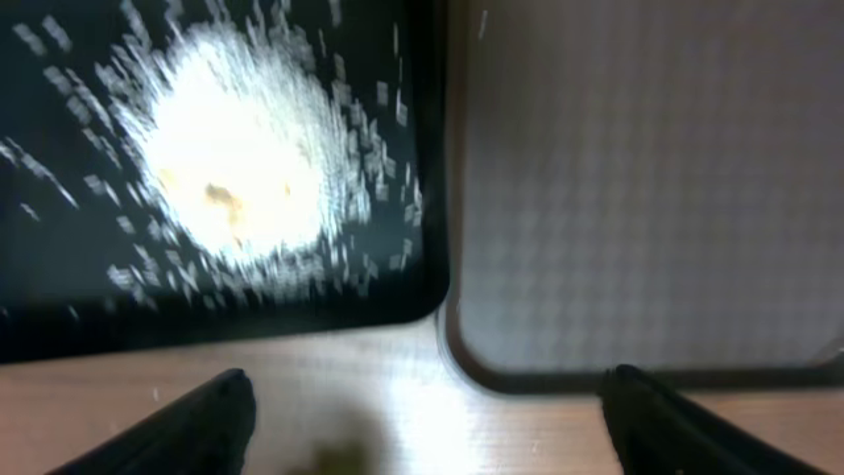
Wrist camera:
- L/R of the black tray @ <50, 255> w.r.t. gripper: left
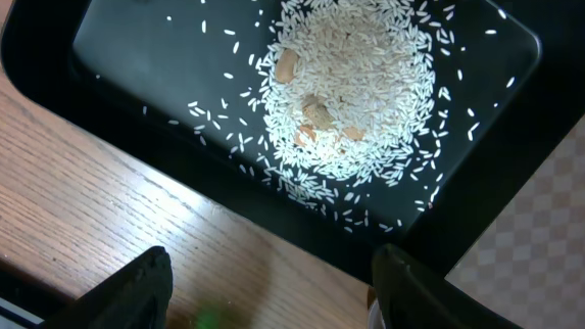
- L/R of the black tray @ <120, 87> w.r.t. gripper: left
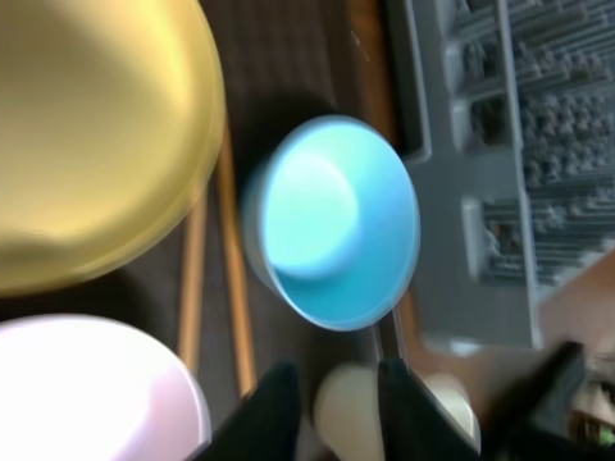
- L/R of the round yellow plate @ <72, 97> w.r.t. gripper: left
